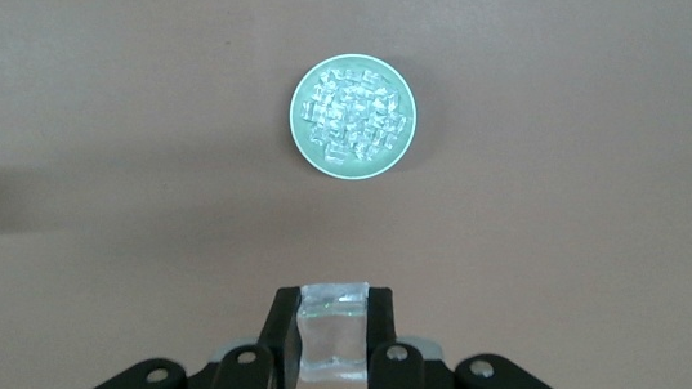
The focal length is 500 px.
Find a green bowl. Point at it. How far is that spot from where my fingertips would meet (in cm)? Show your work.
Where the fingertips would meet: pixel (333, 314), depth ≈ 16.4 cm
Green bowl: pixel (353, 169), depth ≈ 55.9 cm
Ahead = object depth - fingertip depth = 55.9 - 16.4 = 39.5 cm
Right of the fingertips ≈ -0.3 cm
Down from the fingertips ≈ -2.0 cm
Distance = sqrt(ahead^2 + right^2 + down^2) = sqrt(39.5^2 + (-0.3)^2 + (-2.0)^2) = 39.6 cm
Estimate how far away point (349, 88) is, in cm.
55.6
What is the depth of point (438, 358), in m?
0.12
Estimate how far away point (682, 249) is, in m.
0.61
